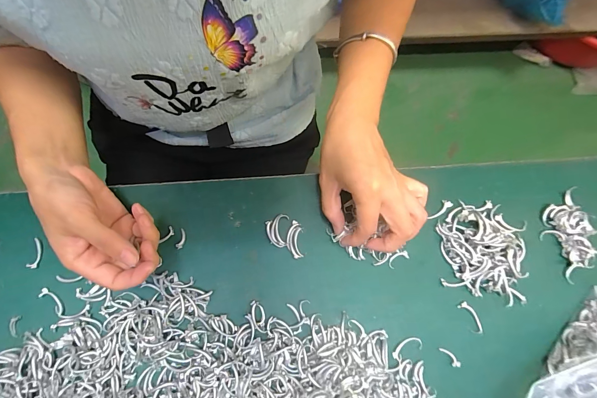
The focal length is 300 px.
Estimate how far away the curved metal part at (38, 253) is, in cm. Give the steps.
Edges: (39, 239), (30, 269)
True size ≈ 3.2 cm
Size in pixels = √((39 − 30)² + (269 − 239)²) = 31 px
Depth = focal length × true size ÷ size in pixels = 300 × 3.2 ÷ 31 = 31.0 cm
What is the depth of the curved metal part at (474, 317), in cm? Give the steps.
Edges: (460, 303), (483, 332)
True size ≈ 3.6 cm
Size in pixels = √((483 − 460)² + (332 − 303)²) = 37 px
Depth = focal length × true size ÷ size in pixels = 300 × 3.6 ÷ 37 = 29.2 cm
